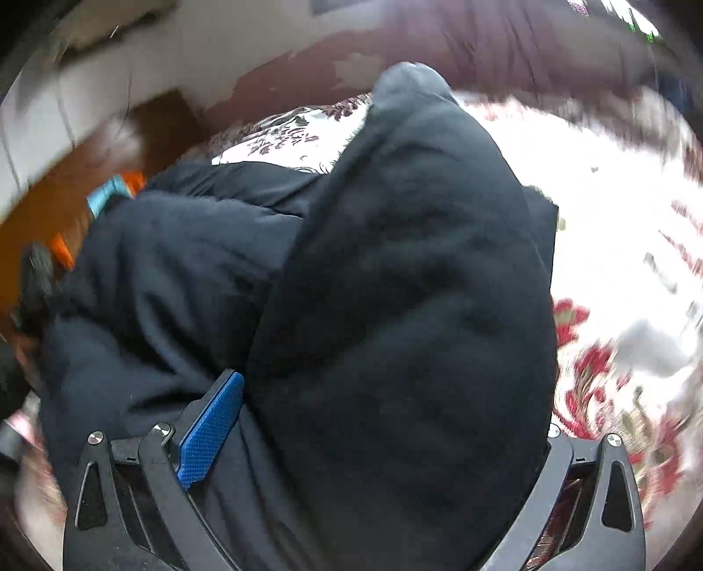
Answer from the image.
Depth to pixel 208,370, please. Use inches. 4.6 in
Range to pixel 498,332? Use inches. 3.1 in
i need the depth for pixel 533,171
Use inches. 5.8 in
